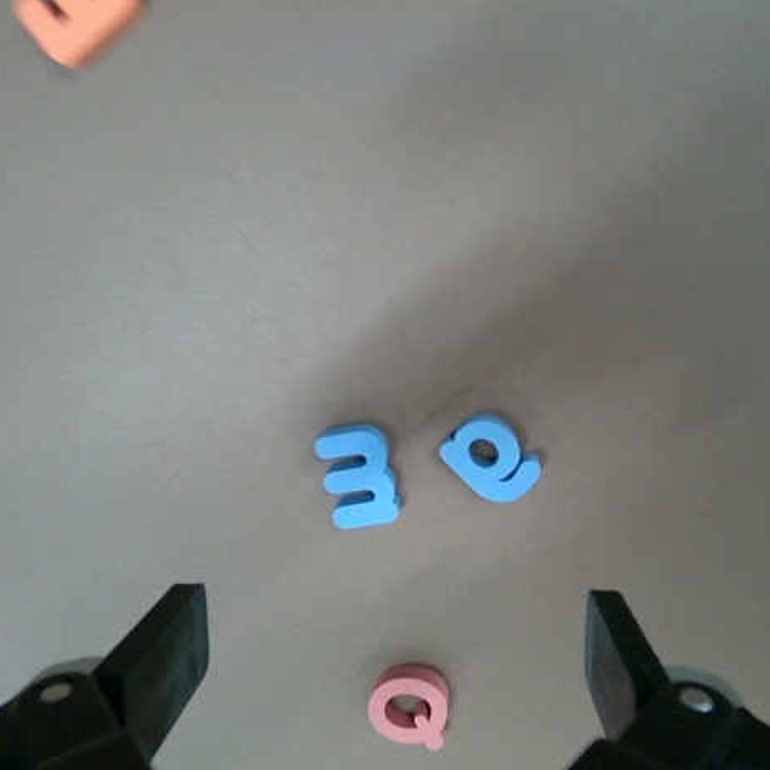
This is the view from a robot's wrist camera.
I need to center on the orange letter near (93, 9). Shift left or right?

Confirmed: left.

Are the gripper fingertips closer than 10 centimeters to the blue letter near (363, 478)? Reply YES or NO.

YES.

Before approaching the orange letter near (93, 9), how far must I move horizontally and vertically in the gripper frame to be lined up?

Move the gripper 91 millimeters to the left and 168 millimeters up.

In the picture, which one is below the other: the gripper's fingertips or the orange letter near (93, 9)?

In the picture, the gripper's fingertips are below the orange letter near (93, 9).

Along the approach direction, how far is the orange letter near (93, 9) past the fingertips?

39 millimeters.

